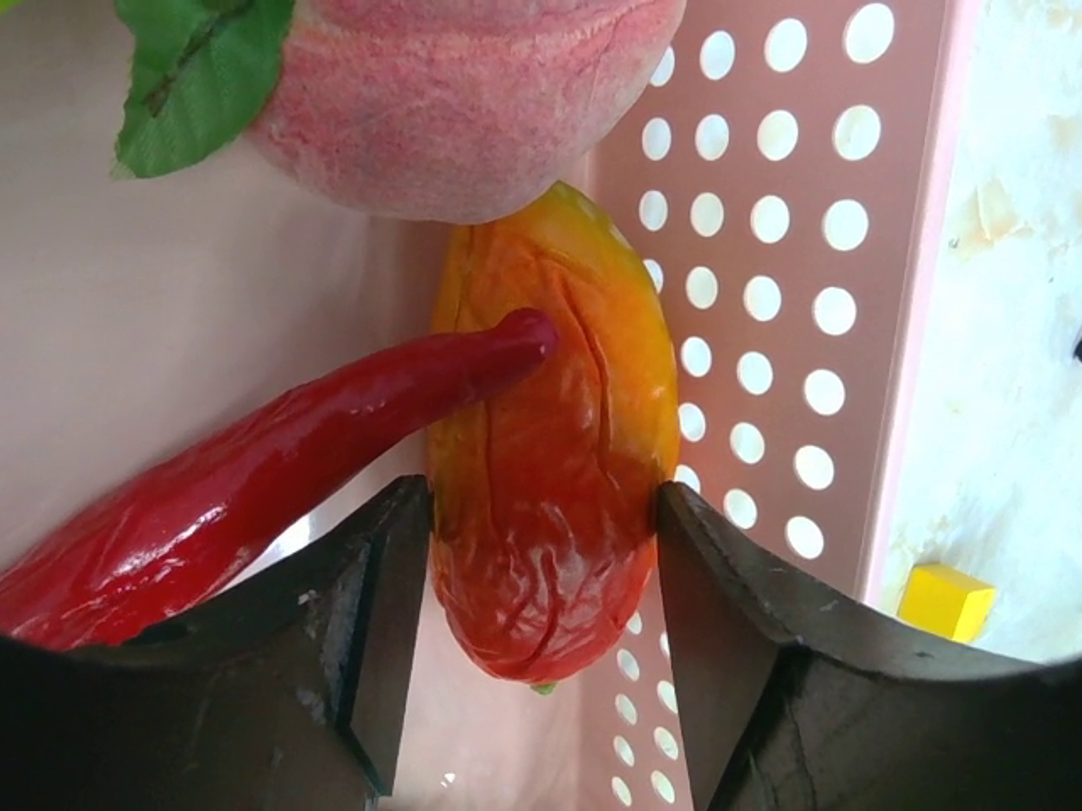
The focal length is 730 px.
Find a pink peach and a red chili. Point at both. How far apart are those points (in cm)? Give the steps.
Pink peach: pixel (443, 102), depth ≈ 9.3 cm
Red chili: pixel (164, 539), depth ≈ 12.3 cm
Difference across the image ≈ 8.0 cm
Depth difference = 12.3 − 9.3 = 3.0 cm
Total distance = √(difference across the image² + depth difference²) = √(8.0² + 3.0²) = 8.5 cm
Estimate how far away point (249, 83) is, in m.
0.09
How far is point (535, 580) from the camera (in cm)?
13.2
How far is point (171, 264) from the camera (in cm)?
13.2
